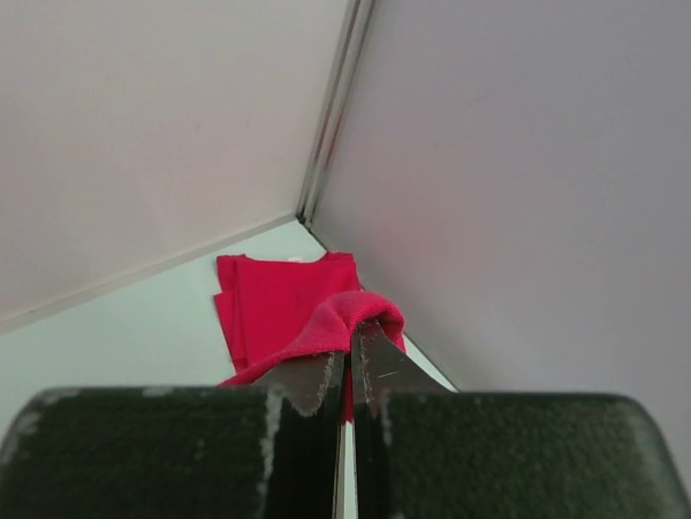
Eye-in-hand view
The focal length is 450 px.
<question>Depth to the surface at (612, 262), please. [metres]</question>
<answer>0.496 m.</answer>
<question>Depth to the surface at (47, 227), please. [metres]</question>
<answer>0.537 m.</answer>
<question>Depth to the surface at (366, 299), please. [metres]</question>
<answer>0.131 m.</answer>
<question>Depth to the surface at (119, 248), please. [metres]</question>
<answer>0.637 m.</answer>
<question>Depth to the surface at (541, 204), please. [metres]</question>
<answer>0.533 m.</answer>
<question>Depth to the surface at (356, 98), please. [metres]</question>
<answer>0.689 m.</answer>
